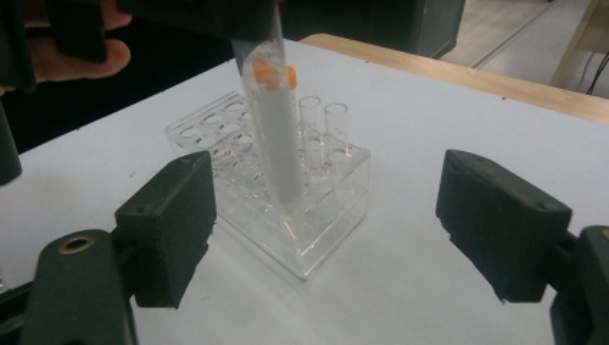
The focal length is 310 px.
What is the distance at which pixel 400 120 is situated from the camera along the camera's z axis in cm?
36.6

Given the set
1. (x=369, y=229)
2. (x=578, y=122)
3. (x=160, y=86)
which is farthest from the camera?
(x=160, y=86)

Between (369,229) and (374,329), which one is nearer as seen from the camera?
(374,329)

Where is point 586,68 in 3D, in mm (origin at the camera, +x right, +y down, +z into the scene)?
(1121, -412, 1231)

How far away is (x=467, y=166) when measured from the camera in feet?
0.288

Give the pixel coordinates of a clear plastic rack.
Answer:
(326,232)

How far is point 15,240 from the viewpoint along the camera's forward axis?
28.1 cm

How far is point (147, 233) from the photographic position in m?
0.067

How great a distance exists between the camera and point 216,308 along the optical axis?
221 millimetres

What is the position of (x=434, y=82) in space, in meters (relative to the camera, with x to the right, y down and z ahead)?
(0.177, -0.122, 0.423)

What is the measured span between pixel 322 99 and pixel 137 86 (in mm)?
502

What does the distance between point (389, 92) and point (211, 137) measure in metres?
0.256

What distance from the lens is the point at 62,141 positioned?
0.397 meters

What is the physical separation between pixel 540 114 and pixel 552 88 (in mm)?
115

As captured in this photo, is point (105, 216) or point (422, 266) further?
point (105, 216)

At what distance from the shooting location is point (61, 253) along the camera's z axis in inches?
2.41

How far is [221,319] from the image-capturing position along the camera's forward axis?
0.214 meters

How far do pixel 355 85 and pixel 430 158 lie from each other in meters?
0.172
